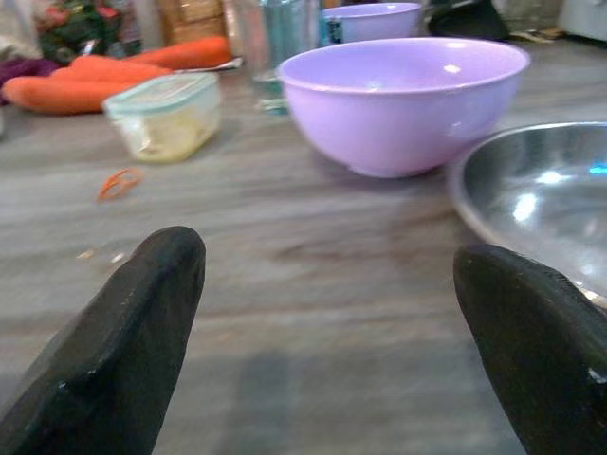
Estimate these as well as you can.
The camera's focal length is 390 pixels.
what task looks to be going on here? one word Cooking
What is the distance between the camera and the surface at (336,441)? About 4.4 inches from the camera.
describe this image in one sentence A wrist or gripper camera view of a wood-look countertop with a lilac bowl, a shiny metal bowl, a small clear tub and some carrots, with two dark gripper fingers in the foreground.
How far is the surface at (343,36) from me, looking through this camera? Roughly 17.7 inches from the viewpoint.
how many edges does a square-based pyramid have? Eight edges
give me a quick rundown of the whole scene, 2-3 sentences Two black gripper fingers are open over a greyish wood-grain counter with a few food scraps on it. A lilac bowl sits toward the back right with a metal bowl partly cut off at the right edge. Carrots, a small lidded tub and a clear glass-like container are at the back left and centre.
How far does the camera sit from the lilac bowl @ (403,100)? 6.8 inches from the camera.
